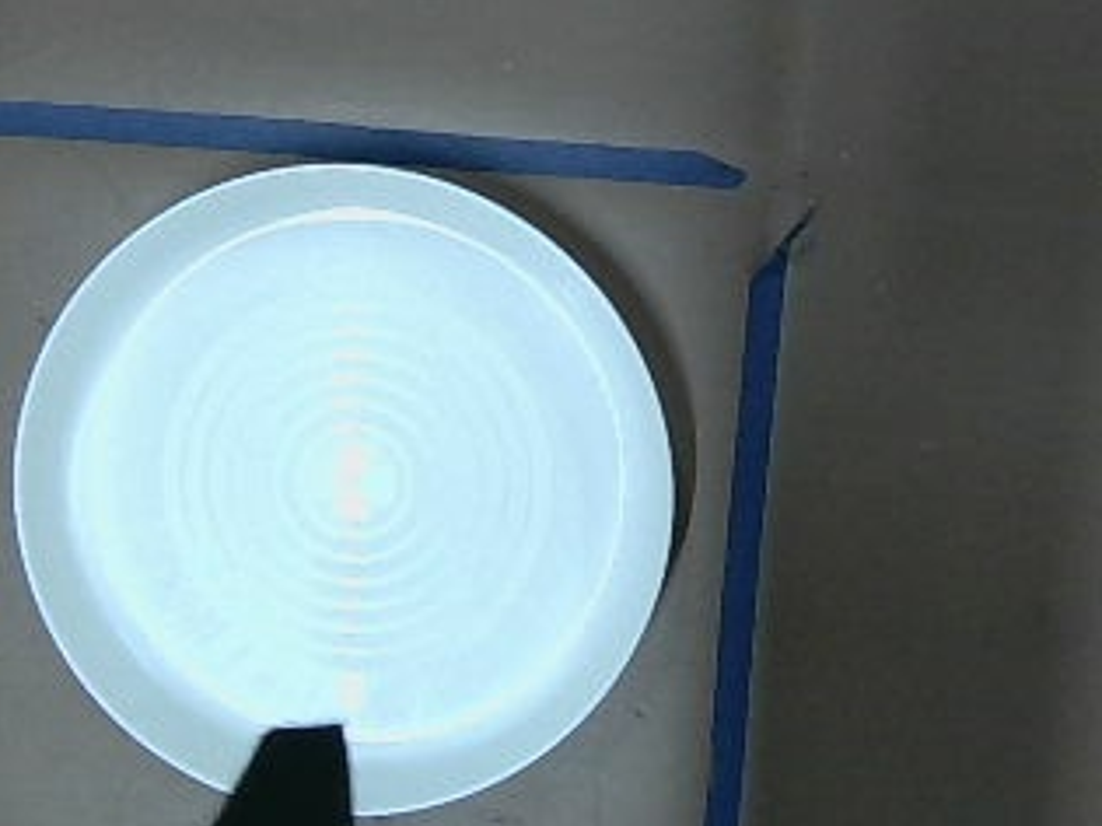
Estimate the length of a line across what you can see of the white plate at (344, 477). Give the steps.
Real size ≈ 18.3 cm
Edges: (22, 427), (666, 544)
Size in the image = √((666 − 22)² + (544 − 427)²) = 655 px
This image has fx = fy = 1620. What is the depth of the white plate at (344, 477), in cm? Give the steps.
Distance = focal length × real size ÷ size in the image = 1620 × 18.3 ÷ 655 = 45.3 cm
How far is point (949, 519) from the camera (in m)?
0.461
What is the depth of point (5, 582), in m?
0.472
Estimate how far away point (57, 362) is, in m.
0.452
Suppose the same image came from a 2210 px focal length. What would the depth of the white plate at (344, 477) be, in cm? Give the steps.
Distance = focal length × real size ÷ size in the image = 2210 × 18.3 ÷ 655 = 61.7 cm
